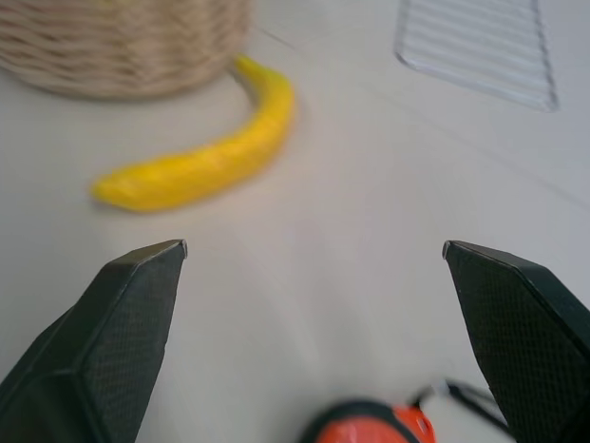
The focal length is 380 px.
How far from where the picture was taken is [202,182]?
0.204 meters

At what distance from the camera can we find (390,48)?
341mm

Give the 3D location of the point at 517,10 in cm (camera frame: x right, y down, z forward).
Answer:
(25.0, -23.7, 41.9)

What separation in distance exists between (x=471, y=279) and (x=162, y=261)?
0.072 metres

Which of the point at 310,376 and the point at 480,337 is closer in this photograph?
the point at 480,337

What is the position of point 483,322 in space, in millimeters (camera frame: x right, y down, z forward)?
(42, 22, 83)

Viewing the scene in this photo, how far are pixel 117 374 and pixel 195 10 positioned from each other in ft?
0.693

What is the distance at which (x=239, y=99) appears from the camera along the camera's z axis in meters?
0.270

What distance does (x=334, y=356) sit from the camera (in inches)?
7.28

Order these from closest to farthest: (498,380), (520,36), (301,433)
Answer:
1. (498,380)
2. (301,433)
3. (520,36)

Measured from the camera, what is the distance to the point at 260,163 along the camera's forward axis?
0.741 ft

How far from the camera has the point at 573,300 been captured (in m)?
0.066

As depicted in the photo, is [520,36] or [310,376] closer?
[310,376]

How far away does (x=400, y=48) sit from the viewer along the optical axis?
13.57 inches

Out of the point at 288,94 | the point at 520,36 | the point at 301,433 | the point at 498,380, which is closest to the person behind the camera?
the point at 498,380

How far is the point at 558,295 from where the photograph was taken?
0.218ft

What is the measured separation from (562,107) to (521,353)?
0.365 m

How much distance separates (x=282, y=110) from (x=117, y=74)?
100mm

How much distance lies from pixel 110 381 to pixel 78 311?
0.042 feet

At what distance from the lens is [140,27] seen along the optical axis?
0.651 ft

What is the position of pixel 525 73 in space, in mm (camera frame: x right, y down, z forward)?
(224, -143, 361)

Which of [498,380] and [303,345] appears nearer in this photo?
[498,380]

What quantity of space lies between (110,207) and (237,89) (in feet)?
0.409
